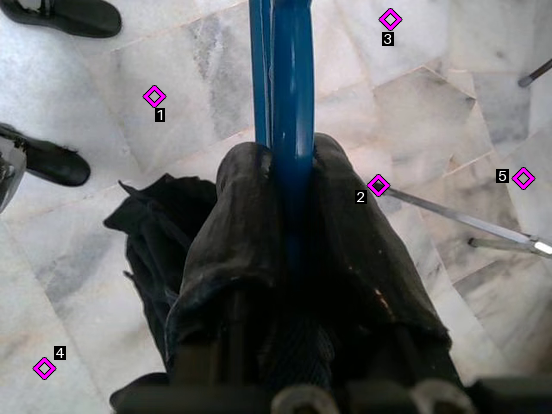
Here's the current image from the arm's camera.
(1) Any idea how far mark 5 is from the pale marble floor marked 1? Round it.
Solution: 106 centimetres
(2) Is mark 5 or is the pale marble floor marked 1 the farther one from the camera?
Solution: mark 5
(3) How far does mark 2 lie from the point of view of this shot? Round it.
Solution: 90 centimetres
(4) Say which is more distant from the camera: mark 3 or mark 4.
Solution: mark 3
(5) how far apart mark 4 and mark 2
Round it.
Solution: 86 centimetres
